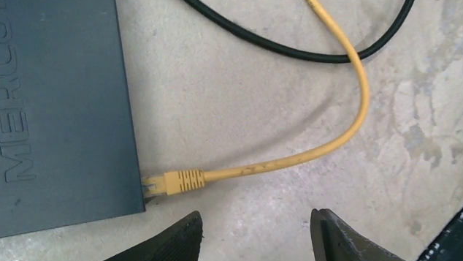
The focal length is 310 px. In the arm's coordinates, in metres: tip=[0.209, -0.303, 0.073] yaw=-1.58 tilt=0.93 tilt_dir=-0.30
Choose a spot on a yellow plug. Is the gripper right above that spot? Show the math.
Yellow plug: pixel (176, 181)
Going straight down, the gripper lands at: (231, 203)
Error right in the image ≈ -0.036 m
Error up in the image ≈ 0.015 m
Image right, in the arm's axes = (cos(yaw), sin(yaw)) = (cos(-1.58), sin(-1.58)) = (-0.009, -1.000)
Image up, in the arm's axes = (-sin(yaw), cos(yaw)) = (1.000, -0.009)
Move = error right × image right + error up × image up = -0.036 × (-0.009, -1.000) + 0.015 × (1.000, -0.009) = (0.015, 0.036) m
New position = tip + move = (0.209, -0.303) + (0.015, 0.036) = (0.224, -0.267) m
Length of the move = √(0.015² + 0.036²) = 0.039 m
Lined up (within 0.02 m)? 0.039 ≥ 0.02, so no
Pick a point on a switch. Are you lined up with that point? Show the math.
Switch: pixel (44, 110)
Going straight down, the gripper lands at: (231, 203)
Error right in the image ≈ -0.096 m
Error up in the image ≈ 0.048 m
Image right, in the arm's axes = (cos(yaw), sin(yaw)) = (cos(-1.58), sin(-1.58)) = (-0.009, -1.000)
Image up, in the arm's axes = (-sin(yaw), cos(yaw)) = (1.000, -0.009)
Move = error right × image right + error up × image up = -0.096 × (-0.009, -1.000) + 0.048 × (1.000, -0.009) = (0.049, 0.096) m
New position = tip + move = (0.209, -0.303) + (0.049, 0.096) = (0.258, -0.207) m
Length of the move = √(0.049² + 0.096²) = 0.108 m
Lined up (within 0.02 m)? 0.108 ≥ 0.02, so no
